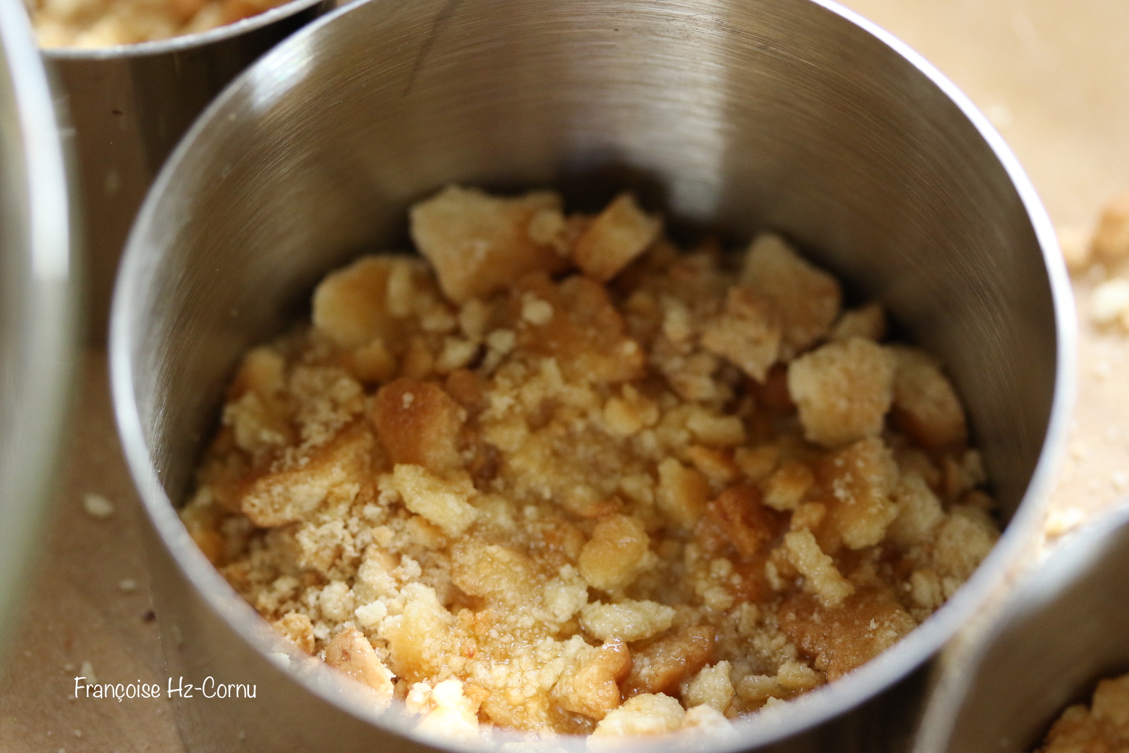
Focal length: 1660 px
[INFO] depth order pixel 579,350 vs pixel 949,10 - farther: Pixel 949,10.
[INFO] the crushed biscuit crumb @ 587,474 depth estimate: 15.7 cm.
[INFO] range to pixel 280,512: 15.0 cm.
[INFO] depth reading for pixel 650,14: 15.6 cm.
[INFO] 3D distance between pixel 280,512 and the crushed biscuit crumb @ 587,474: 2.9 cm.
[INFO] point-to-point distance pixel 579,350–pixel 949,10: 6.5 cm.
